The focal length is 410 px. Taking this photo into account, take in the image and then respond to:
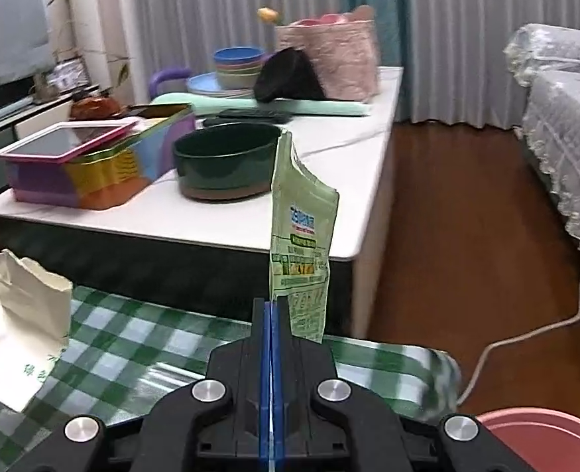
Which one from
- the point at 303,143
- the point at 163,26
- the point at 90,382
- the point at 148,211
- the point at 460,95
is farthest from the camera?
the point at 163,26

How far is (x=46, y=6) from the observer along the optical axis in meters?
1.44

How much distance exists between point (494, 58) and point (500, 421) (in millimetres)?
1976

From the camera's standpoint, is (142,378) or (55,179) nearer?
(142,378)

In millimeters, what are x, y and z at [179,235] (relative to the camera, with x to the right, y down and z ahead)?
(-113, 0, 409)

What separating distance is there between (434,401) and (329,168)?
1.042 ft

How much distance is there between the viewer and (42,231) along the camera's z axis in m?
0.48

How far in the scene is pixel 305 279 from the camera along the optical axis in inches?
5.97

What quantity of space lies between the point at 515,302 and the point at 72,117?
3.293ft

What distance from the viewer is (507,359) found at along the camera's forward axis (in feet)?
2.36

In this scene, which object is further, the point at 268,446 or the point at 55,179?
the point at 55,179

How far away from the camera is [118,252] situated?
44.4cm

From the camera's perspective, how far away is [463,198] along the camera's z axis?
52.02 inches

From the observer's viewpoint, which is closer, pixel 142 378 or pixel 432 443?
pixel 432 443

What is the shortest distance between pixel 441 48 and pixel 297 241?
6.846 feet

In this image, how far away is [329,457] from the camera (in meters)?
0.07

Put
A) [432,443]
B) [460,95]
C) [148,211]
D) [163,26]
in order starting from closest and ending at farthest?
[432,443] → [148,211] → [460,95] → [163,26]

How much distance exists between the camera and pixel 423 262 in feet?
3.41

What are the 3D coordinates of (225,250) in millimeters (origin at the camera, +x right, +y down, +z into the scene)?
(-62, 14, 391)

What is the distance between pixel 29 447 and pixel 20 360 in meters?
0.10

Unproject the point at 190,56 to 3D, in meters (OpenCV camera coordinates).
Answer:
(-0.579, -1.054, 2.181)

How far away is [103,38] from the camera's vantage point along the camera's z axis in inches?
68.82

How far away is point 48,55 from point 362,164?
1.75 m
